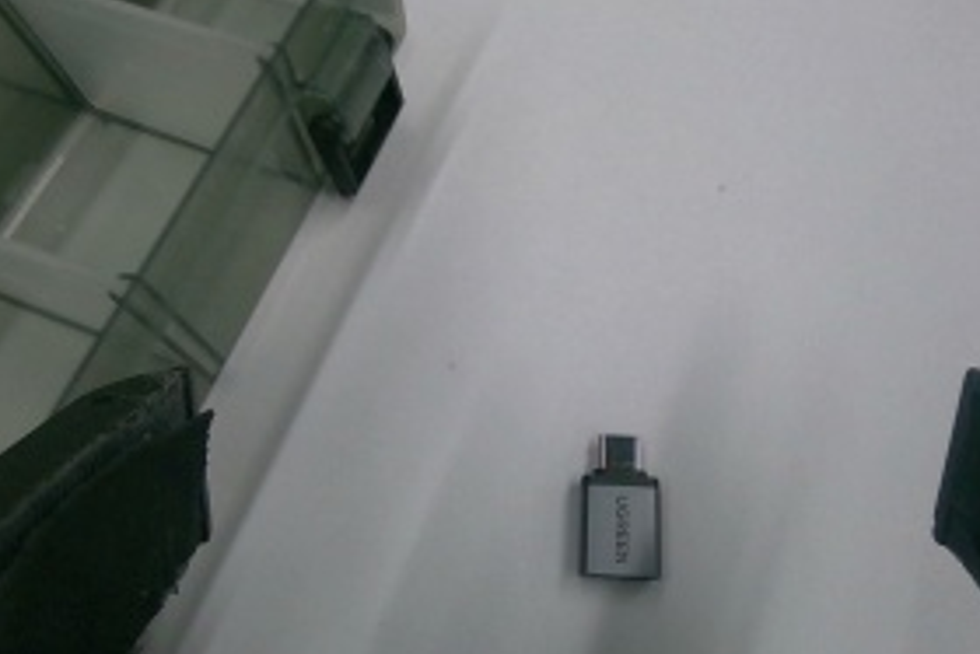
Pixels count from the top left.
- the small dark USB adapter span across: 14mm
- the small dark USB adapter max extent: 26mm
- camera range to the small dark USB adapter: 141mm
